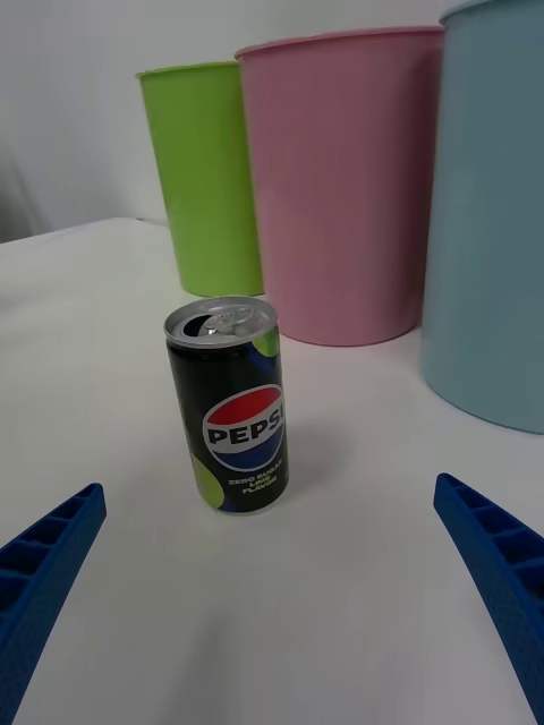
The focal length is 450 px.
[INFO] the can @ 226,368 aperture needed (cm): 5
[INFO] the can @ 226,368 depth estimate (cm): 19
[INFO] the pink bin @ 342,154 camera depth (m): 0.30
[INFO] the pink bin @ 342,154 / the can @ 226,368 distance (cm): 20
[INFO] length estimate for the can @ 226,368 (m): 0.11
